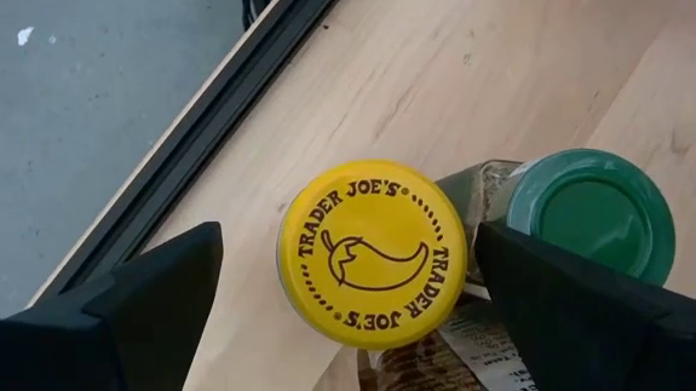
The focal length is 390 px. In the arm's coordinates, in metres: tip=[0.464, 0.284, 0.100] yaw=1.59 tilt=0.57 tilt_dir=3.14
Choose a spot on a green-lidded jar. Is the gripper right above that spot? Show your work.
Green-lidded jar: at (590, 208)
Going straight down, the gripper lands at: (348, 245)
Offset right in the picture ≈ 0.058 m
Offset up in the picture ≈ 0.008 m
Picture right, in the arm's axes = (cos(yaw), sin(yaw)) = (cos(1.59), sin(1.59)) = (-0.019, 1.000)
Picture up, in the arm's axes = (-sin(yaw), cos(yaw)) = (-1.000, -0.019)
Move = offset right × picture right + offset up × picture up = 0.058 × (-0.019, 1.000) + 0.008 × (-1.000, -0.019) = (-0.009, 0.058) m
Target = tip + move = (0.464, 0.284) + (-0.009, 0.058) = (0.455, 0.342) m
Length of the move = √((-0.009)² + 0.058²) = 0.059 m
Lined up (within 0.02 m)? 0.059 ≥ 0.02, so no
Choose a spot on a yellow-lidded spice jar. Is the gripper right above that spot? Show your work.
Yellow-lidded spice jar: at (372, 253)
Going straight down, the gripper lands at: (348, 245)
Offset right in the picture ≈ 0.004 m
Offset up in the picture ≈ -0.002 m
Picture right, in the arm's axes = (cos(yaw), sin(yaw)) = (cos(1.59), sin(1.59)) = (-0.019, 1.000)
Picture up, in the arm's axes = (-sin(yaw), cos(yaw)) = (-1.000, -0.019)
Move = offset right × picture right + offset up × picture up = 0.004 × (-0.019, 1.000) + (-0.002) × (-1.000, -0.019) = (0.002, 0.004) m
Target = tip + move = (0.464, 0.284) + (0.002, 0.004) = (0.466, 0.288) m
Length of the move = √(0.002² + 0.004²) = 0.004 m
Lined up (within 0.02 m)? 0.004 < 0.02, so yes
